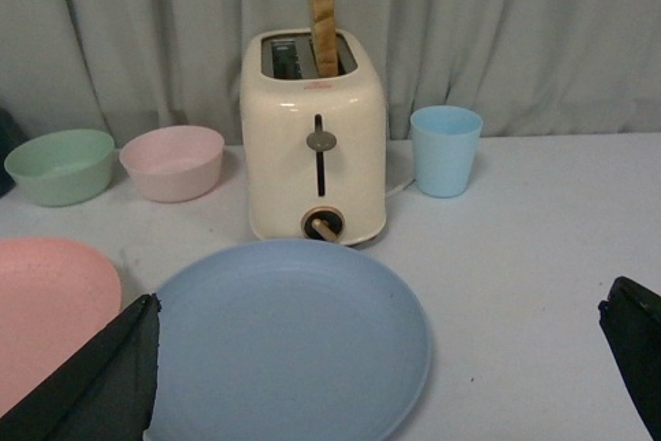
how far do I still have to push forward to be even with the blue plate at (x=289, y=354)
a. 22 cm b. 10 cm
a
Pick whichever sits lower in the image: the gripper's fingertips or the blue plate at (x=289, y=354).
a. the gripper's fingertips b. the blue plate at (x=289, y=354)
b
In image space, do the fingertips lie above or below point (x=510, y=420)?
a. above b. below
a
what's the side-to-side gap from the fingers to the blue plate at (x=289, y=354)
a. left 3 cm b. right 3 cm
a
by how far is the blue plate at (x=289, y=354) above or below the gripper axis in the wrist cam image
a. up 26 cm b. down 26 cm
b
